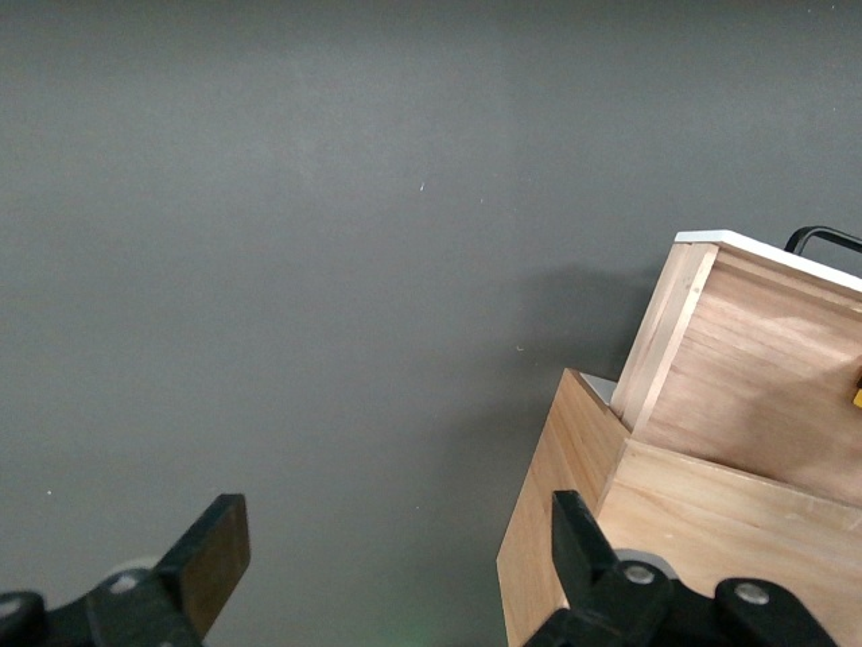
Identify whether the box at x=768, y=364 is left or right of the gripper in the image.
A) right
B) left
A
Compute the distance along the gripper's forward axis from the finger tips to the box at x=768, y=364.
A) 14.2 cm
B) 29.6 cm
B
